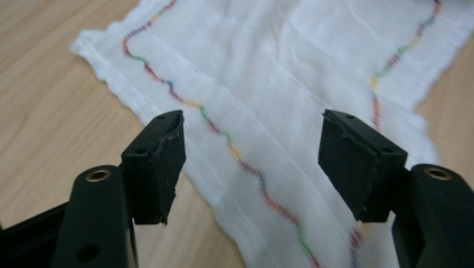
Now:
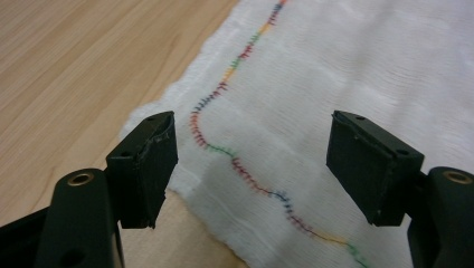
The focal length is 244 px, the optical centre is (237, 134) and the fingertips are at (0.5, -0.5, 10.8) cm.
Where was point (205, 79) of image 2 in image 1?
[138, 20]
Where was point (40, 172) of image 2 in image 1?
[16, 117]
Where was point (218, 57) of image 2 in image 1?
[150, 8]
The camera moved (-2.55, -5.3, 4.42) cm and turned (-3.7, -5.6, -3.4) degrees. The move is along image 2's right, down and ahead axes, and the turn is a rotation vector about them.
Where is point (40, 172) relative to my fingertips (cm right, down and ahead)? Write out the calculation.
Same point in image 1: (16, 117)
Lens distortion: small
Corrected for the turn = (16, 117) rotated by (3.7, 5.6, 3.4) degrees = (56, 91)
Disparity in y = 91 - 172 = -81 px
Pixels from centre = 91 - 134 = -43 px
Depth = (focal length * move down - pixels from centre * move ahead) / disparity = (244 * (-5.3) - (-43) * 4.42) / (-81) = (-1293.2 - (-190.06)) / (-81) = -1103.14 / (-81) = 13.6 cm
Right of the camera = (x - centre x) * depth / focal length = (40 - 237) * 13.6 / 244 = -11.0 cm
Down from the camera = (y - centre y) * depth / focal length = (172 - 134) * 13.6 / 244 = 2.1 cm
From the fingertips = (right, down, depth) - fingertips = (-11.0, 2.1, 13.6) - (0.5, -0.5, 10.8) = (-11.5, 2.6, 2.8) cm
If I closed now, would that point be between the fingertips? no
